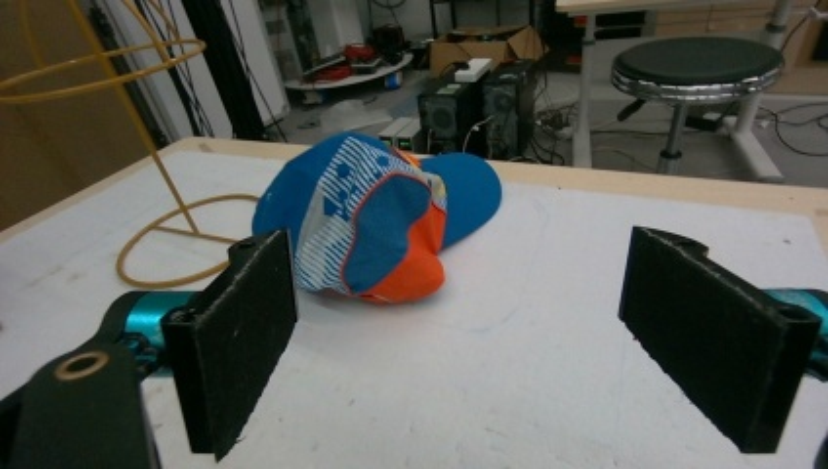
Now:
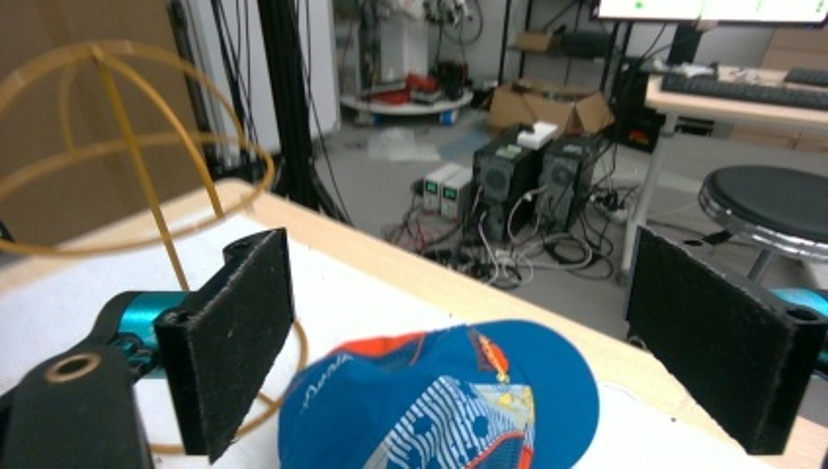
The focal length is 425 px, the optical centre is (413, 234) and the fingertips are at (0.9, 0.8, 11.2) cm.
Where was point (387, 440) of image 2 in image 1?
[320, 184]
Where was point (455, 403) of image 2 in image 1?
[362, 149]
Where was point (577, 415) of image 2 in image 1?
[483, 196]
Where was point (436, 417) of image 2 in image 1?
[350, 162]
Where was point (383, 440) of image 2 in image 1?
[317, 185]
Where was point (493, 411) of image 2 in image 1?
[393, 157]
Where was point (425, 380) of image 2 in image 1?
[338, 141]
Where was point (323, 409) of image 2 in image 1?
[277, 190]
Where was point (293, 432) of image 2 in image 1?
[263, 212]
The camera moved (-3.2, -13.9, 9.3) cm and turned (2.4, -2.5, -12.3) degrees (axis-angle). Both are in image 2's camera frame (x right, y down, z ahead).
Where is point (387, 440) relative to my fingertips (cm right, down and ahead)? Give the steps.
Match in image 1: (320, 184)
Lens distortion: small
Without the rotation = (320, 184) rotated by (-2.4, 2.5, 12.3) degrees = (350, 186)
Disparity in y = 186 - 440 = -254 px
Pixels from centre = 186 - 234 = -48 px
Depth = (focal length * move down - pixels from centre * move ahead) / disparity = (425 * (-13.9) - (-48) * 9.3) / (-254) = (-5907.5 - (-446.4)) / (-254) = -5461.1 / (-254) = 21.5 cm
Right of the camera = (x - centre x) * depth / focal length = (387 - 413) * 21.5 / 425 = -1.3 cm
Down from the camera = (y - centre y) * depth / focal length = (440 - 234) * 21.5 / 425 = 10.4 cm
Offset = (right, down, depth) - fingertips = (-1.3, 10.4, 21.5) - (0.9, 0.8, 11.2) = (-2.2, 9.6, 10.3) cm
Between the fingers? no
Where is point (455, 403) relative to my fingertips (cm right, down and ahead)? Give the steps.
Match in image 1: (362, 149)
Lens distortion: small
Without the rotation = (362, 149) rotated by (-2.4, 2.5, 12.3) degrees = (398, 161)
Disparity in y = 161 - 403 = -242 px
Pixels from centre = 161 - 234 = -73 px
Depth = (focal length * move down - pixels from centre * move ahead) / disparity = (425 * (-13.9) - (-73) * 9.3) / (-242) = (-5907.5 - (-678.9)) / (-242) = -5228.6 / (-242) = 21.6 cm
Right of the camera = (x - centre x) * depth / focal length = (455 - 413) * 21.6 / 425 = 2.1 cm
Down from the camera = (y - centre y) * depth / focal length = (403 - 234) * 21.6 / 425 = 8.6 cm
Offset = (right, down, depth) - fingertips = (2.1, 8.6, 21.6) - (0.9, 0.8, 11.2) = (1.2, 7.8, 10.4) cm
Between the fingers? no
